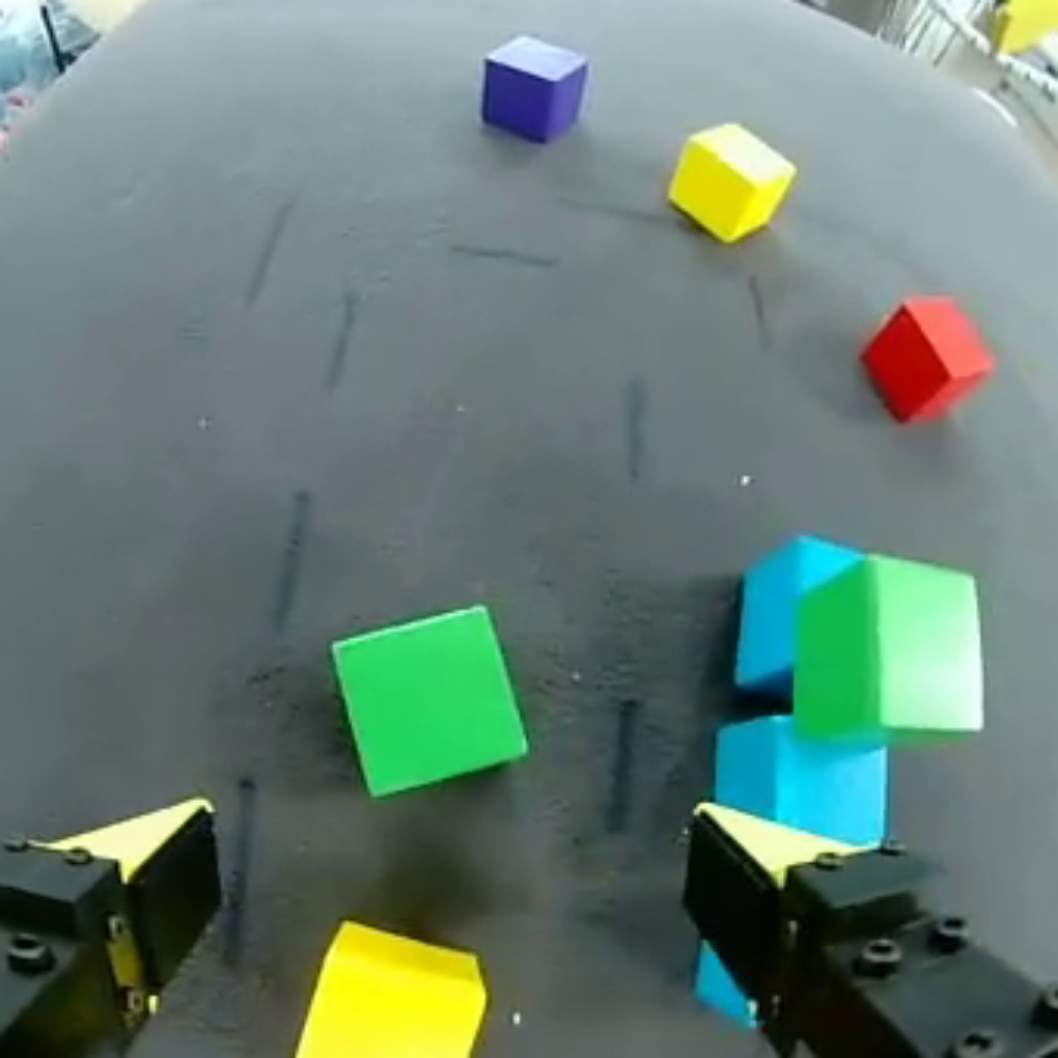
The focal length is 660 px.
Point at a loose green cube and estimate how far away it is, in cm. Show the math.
Pixel: (430, 698)
Edges: (350, 723), (509, 678)
Apparent size = √((509 - 350)² + (723 - 678)²) = 165 px
Actual size ≈ 3.0 cm
Depth = focal length · actual size / apparent size = 660 · 3.0 / 165 = 12.0 cm
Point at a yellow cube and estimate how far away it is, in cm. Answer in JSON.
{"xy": [390, 1019], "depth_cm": 9.7}
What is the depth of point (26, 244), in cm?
19.1
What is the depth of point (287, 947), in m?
0.13
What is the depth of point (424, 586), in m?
0.15
